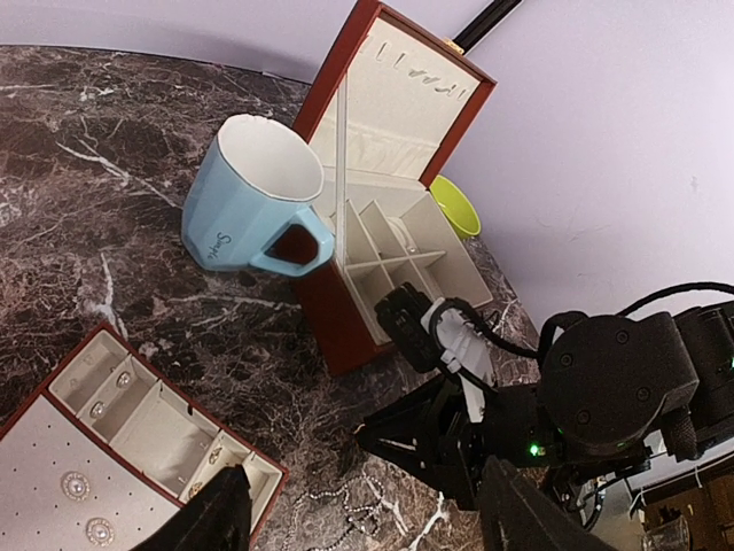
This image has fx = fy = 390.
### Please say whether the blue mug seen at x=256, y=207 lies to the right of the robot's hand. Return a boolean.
False

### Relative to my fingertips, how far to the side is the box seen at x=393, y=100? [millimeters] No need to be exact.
32 mm to the right

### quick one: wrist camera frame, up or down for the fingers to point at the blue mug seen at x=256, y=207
Up

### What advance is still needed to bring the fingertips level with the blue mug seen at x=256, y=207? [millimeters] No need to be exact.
172 mm

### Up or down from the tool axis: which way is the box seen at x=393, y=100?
Up

